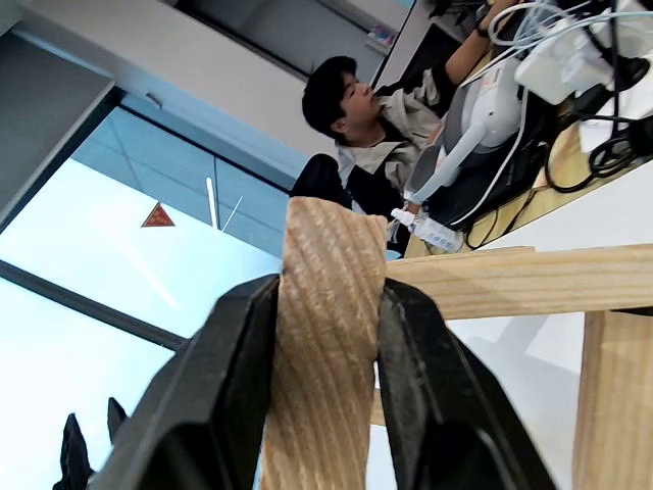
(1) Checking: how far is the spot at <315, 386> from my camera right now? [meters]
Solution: 0.08m
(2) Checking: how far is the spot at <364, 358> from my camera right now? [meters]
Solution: 0.08m
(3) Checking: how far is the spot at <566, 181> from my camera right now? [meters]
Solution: 0.38m
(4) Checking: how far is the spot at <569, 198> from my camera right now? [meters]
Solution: 0.37m
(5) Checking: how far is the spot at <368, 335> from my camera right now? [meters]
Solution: 0.08m
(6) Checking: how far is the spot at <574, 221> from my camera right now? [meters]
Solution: 0.34m
